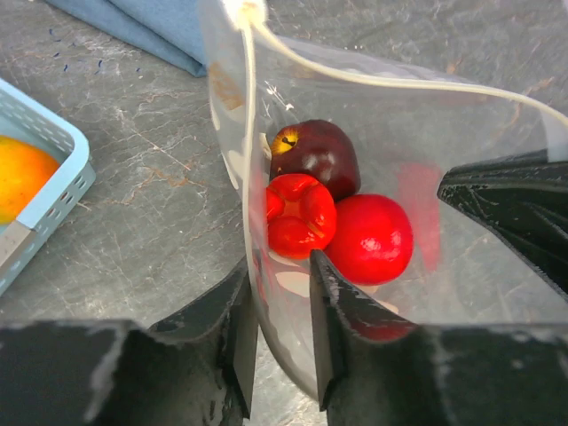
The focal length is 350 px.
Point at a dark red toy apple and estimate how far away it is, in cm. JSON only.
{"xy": [314, 148], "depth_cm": 26.6}
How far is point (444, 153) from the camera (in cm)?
40.6
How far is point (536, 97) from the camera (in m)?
0.474
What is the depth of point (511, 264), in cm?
41.1
